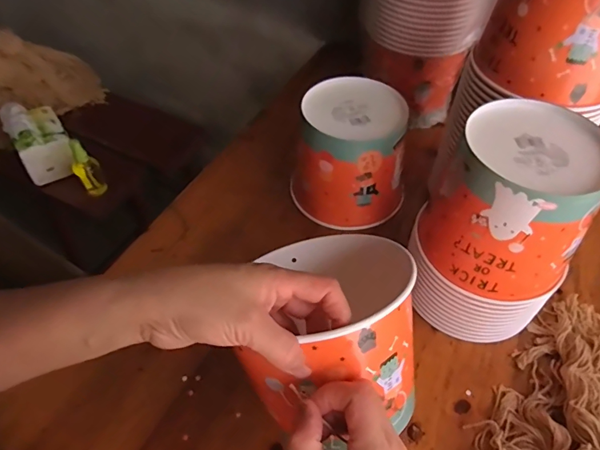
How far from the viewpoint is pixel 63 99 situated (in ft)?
3.52

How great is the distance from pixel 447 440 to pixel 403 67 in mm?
511

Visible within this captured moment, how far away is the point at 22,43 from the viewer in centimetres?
103.7

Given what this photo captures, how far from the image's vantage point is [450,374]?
0.44m

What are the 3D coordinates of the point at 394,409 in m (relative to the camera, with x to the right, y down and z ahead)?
(0.075, 0.147, 0.330)

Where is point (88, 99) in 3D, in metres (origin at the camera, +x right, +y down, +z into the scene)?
(-0.503, -0.299, 1.101)

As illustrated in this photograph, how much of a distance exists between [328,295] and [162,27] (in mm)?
1241

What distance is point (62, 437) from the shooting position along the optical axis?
420mm

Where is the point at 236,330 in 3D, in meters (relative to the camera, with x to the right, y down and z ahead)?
(-0.037, 0.062, 0.253)

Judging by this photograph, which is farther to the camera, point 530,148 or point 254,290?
point 530,148

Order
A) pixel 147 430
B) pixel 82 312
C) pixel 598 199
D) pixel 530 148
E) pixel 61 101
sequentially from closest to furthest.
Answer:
pixel 82 312 < pixel 598 199 < pixel 530 148 < pixel 147 430 < pixel 61 101

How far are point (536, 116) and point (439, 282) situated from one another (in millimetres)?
184

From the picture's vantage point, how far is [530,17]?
0.40m

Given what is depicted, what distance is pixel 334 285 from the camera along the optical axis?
28.7 centimetres

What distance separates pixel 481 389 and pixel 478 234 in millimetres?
177

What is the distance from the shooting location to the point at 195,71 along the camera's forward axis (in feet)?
4.48

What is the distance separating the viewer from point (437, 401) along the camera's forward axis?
0.43 m

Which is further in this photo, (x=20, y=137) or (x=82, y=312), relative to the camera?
(x=20, y=137)

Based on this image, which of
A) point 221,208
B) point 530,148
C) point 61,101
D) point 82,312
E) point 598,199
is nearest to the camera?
point 82,312

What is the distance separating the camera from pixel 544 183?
0.34 metres

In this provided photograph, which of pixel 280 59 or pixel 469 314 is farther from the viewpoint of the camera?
pixel 280 59

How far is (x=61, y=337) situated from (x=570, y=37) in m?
0.47

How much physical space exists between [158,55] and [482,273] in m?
1.26
